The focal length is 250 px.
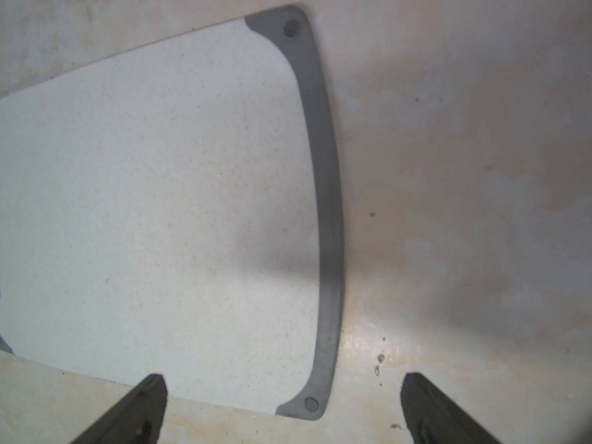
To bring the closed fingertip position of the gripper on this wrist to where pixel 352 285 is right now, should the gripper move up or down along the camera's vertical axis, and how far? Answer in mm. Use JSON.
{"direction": "up", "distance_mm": 24}

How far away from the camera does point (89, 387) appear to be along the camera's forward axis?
198 mm

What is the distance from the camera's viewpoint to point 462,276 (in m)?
0.11

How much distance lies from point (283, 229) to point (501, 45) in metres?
0.11

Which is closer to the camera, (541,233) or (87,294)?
(541,233)

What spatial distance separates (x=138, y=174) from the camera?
0.15m

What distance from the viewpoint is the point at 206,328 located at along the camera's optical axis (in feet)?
0.50

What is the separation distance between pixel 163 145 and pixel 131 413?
0.12 m

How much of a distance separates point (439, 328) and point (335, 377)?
0.189ft

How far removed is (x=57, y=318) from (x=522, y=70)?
0.32m

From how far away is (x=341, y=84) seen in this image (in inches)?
4.45

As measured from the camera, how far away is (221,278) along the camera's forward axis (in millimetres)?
144

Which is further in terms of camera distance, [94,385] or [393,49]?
[94,385]

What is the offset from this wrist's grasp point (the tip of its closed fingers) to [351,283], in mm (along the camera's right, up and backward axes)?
(31, 25, -31)

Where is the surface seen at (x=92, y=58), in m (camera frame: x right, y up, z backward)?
(-0.126, 0.094, -0.150)

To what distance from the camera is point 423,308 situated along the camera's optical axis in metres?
0.12

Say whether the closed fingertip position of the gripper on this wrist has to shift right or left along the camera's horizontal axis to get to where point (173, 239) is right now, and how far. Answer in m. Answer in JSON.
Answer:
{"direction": "left", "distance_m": 0.072}

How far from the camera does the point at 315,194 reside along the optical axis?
0.403 feet

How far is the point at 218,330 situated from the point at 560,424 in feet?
0.55

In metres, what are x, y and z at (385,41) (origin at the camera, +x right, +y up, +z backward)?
(0.037, 0.069, -0.106)

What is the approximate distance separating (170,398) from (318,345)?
126 millimetres

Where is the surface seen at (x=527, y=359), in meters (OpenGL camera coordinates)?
(0.098, -0.055, -0.109)

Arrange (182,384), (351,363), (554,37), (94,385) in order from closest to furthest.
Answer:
(554,37), (351,363), (182,384), (94,385)

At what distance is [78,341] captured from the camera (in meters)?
0.19

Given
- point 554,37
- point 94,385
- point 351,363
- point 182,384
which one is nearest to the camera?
point 554,37

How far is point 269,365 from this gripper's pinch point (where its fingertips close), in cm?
5.7

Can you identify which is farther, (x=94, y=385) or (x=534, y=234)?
(x=94, y=385)
